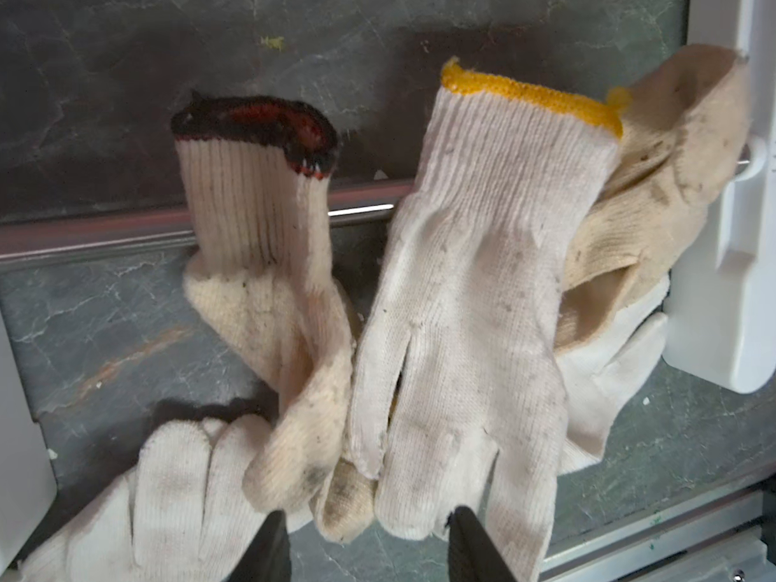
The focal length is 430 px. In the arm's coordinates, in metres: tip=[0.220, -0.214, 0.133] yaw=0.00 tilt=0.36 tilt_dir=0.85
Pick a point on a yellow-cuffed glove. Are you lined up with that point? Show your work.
Yellow-cuffed glove: pixel (477, 279)
Spot straight below the gripper: (329, 409)
Offset right in the picture ≈ 0.060 m
Offset up in the picture ≈ 0.038 m
Picture right, in the arm's axes = (cos(yaw), sin(yaw)) = (cos(0.00), sin(0.00)) = (1.000, 0.000)
Picture up, in the arm's axes = (-sin(yaw), cos(yaw)) = (0.000, 1.000)
Move = offset right · picture right + offset up · picture up = 0.060 · (1.000, 0.000) + 0.038 · (0.000, 1.000) = (0.060, 0.038) m
New position = tip + move = (0.220, -0.214) + (0.060, 0.038) = (0.280, -0.176) m
Length of the move = √(0.060² + 0.038²) = 0.071 m
Lined up (within 0.02 m)? 0.071 ≥ 0.02, so no
